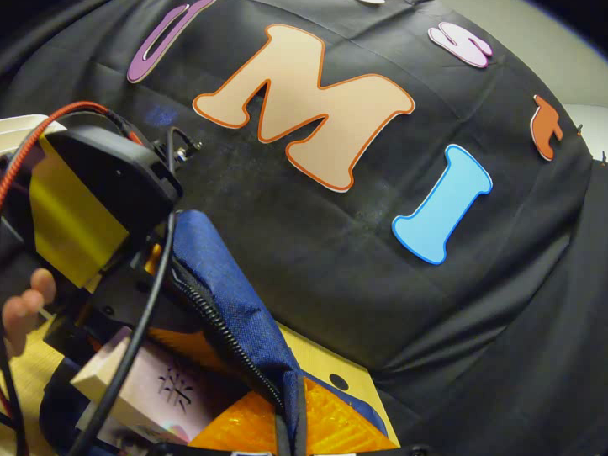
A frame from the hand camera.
Query: Would you say the black cloth wall seen at (x=479, y=308) lies more than 260 millimeters from where the camera is? Return a boolean.
Result: true
Query: Quick one: depth of the spot at (x=224, y=193)? Tell me briefly.
Result: About 547 millimeters from the camera.
Query: What's the depth of the spot at (x=297, y=237) in this frame? Tell me briefly.
Result: Somewhere near 564 millimeters.
Query: Please report the distance between the lens and the spot at (x=232, y=92). Tell me briefly.
Result: About 488 millimeters from the camera.
